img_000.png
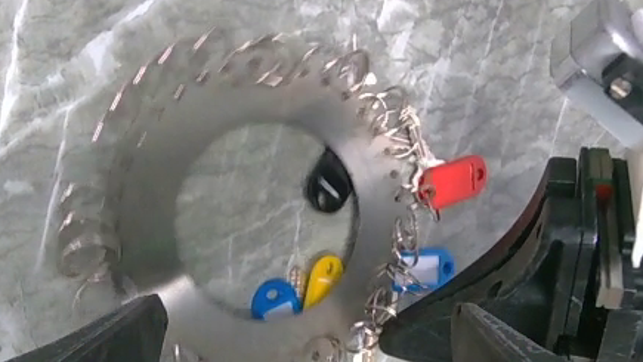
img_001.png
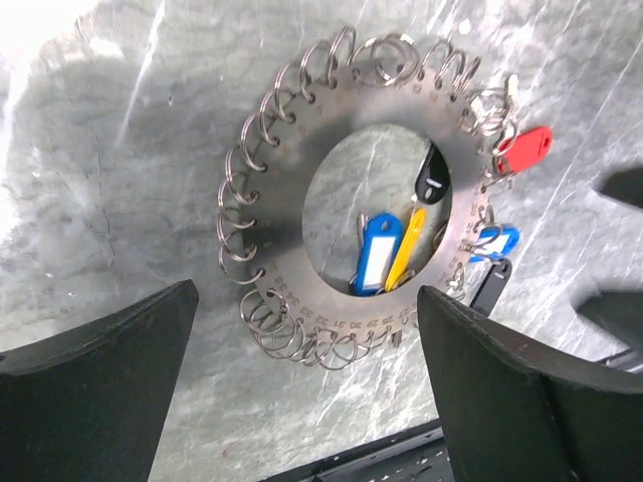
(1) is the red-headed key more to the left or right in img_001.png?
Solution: Right
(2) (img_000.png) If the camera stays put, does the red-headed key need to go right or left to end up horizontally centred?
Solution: Left
